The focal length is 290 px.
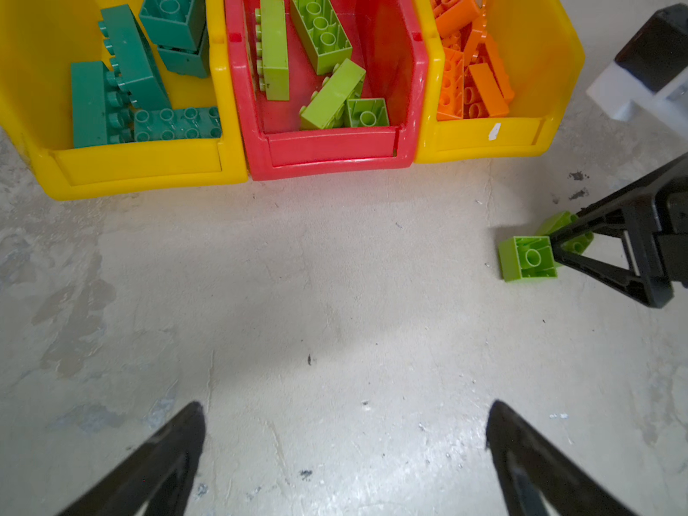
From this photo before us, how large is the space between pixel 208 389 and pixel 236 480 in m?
0.055

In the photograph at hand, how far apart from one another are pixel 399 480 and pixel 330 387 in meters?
0.073

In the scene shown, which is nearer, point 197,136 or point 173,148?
point 173,148

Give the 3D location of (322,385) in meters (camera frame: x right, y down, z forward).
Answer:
(-0.015, 0.082, 0.204)

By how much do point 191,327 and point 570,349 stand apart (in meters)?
0.292

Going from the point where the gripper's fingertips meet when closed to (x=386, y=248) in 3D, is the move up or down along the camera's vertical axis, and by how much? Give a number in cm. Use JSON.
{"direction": "up", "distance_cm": 5.6}

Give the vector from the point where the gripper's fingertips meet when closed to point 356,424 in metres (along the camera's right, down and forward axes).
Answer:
(0.009, 0.058, 0.106)

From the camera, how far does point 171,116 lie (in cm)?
20.1

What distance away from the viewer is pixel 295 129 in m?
0.238

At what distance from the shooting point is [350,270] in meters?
0.224

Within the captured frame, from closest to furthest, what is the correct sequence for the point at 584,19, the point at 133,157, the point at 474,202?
the point at 133,157 → the point at 474,202 → the point at 584,19

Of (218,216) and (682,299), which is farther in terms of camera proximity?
(682,299)

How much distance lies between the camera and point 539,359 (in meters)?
0.230

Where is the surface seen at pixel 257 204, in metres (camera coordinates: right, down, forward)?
(-0.068, -0.040, 0.225)

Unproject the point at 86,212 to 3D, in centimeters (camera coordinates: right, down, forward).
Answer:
(-18.4, -3.1, 20.6)

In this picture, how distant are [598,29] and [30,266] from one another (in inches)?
22.88

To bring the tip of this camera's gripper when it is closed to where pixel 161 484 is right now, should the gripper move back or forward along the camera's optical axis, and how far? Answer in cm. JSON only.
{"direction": "back", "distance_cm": 2.3}

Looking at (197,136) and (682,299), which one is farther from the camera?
(682,299)

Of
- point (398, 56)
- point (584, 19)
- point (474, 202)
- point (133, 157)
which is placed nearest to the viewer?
point (133, 157)

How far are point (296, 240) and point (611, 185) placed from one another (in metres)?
0.308

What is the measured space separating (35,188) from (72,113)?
64mm

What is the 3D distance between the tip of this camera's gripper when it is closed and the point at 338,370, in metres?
0.115

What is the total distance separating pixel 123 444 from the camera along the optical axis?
0.182 metres

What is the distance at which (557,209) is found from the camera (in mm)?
263

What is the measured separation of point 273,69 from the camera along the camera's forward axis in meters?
0.214

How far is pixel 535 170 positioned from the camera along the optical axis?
0.269 metres

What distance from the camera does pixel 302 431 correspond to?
0.644 ft
